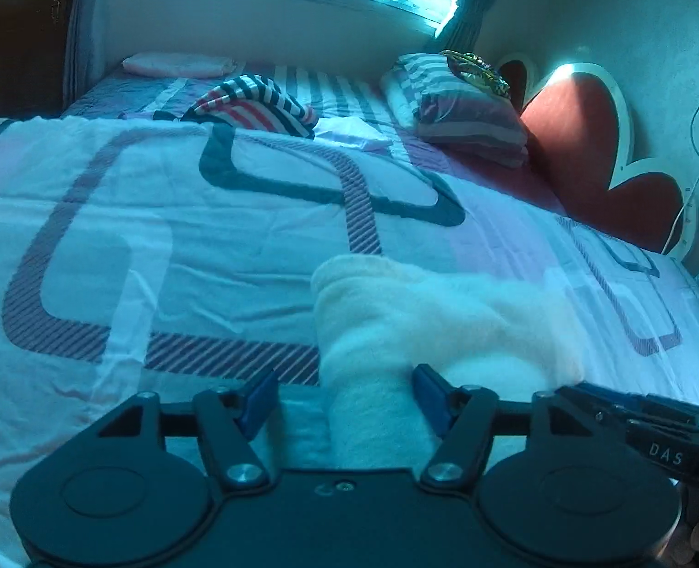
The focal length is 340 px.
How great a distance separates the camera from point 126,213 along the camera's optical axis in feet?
0.66

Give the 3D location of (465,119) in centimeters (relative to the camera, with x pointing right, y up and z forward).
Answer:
(42.8, 61.1, 111.3)

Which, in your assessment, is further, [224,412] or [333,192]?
[333,192]

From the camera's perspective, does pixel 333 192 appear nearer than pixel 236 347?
No

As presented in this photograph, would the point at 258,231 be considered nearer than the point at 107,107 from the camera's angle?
Yes

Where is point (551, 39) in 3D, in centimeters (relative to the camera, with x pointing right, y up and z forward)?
(104.5, 127.8, 118.7)

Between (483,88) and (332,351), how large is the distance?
137.9 centimetres

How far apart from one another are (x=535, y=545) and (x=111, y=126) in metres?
0.42

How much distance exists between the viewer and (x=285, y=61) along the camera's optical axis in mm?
1440

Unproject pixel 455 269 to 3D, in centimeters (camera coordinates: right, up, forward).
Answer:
(8.4, 1.2, 26.4)

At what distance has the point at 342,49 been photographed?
1443mm

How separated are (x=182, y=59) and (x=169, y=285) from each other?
1521mm

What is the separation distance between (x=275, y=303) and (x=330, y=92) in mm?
1357

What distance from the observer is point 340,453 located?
5.02 inches

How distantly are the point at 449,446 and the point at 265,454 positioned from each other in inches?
3.82

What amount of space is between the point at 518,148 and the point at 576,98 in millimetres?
396

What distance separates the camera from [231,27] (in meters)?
1.24

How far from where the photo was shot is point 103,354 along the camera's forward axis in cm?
13.8

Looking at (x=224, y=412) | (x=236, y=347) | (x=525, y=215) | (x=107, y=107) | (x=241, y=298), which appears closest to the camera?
(x=224, y=412)

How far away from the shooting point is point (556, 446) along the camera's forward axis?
6.1cm

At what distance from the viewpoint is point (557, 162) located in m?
1.19

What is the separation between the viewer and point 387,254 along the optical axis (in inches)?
9.88

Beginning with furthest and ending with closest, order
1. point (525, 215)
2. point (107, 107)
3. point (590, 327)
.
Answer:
point (107, 107) → point (525, 215) → point (590, 327)
